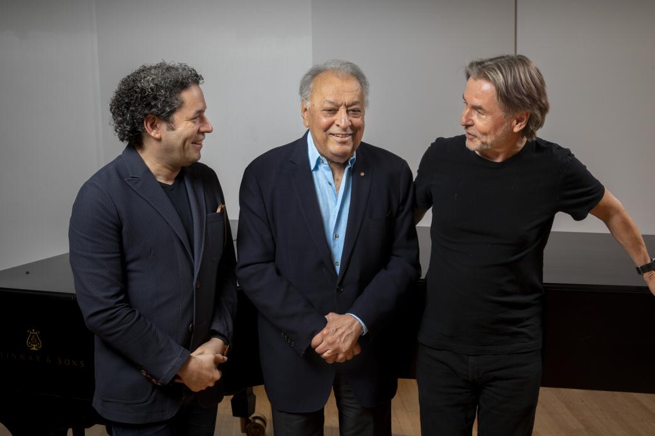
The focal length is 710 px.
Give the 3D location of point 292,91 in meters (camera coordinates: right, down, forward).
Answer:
(-0.22, -0.81, 4.58)

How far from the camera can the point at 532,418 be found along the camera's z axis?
190cm

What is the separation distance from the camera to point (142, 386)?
5.75ft

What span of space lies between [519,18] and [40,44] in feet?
9.75

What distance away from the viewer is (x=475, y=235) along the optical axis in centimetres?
184

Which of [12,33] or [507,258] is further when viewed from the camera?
[12,33]

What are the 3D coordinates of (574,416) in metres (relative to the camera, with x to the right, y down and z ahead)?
(1.31, 1.05, 3.73)

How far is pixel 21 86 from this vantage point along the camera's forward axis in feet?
14.4

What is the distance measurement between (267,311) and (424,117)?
2.91 metres

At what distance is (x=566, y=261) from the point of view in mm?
2519

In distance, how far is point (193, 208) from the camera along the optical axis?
183 cm

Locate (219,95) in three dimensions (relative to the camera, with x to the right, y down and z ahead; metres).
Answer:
(-0.70, -0.80, 4.62)

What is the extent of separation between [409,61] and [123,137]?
2.96 m

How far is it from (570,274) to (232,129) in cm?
286

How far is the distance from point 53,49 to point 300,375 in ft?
11.1

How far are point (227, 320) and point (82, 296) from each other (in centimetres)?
41

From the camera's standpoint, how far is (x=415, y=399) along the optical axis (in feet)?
13.1

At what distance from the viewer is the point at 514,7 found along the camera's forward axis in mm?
4375

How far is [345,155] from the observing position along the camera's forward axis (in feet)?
6.10

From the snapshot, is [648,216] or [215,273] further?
[648,216]

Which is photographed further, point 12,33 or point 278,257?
point 12,33
